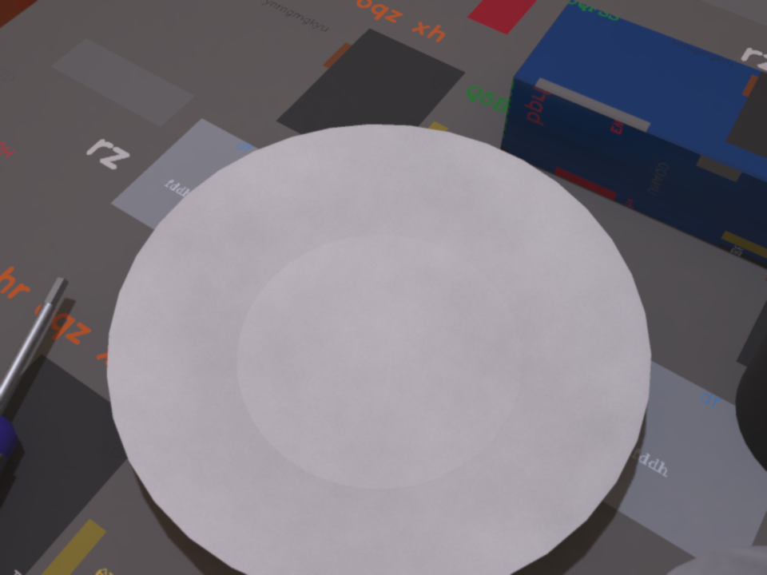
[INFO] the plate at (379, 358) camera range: 10.1 inches
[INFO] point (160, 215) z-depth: 11.5 inches
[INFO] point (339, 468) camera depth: 9.4 inches
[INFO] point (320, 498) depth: 9.1 inches
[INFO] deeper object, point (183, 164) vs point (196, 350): point (183, 164)
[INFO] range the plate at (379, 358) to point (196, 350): 2.2 inches
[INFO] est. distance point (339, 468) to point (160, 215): 4.6 inches
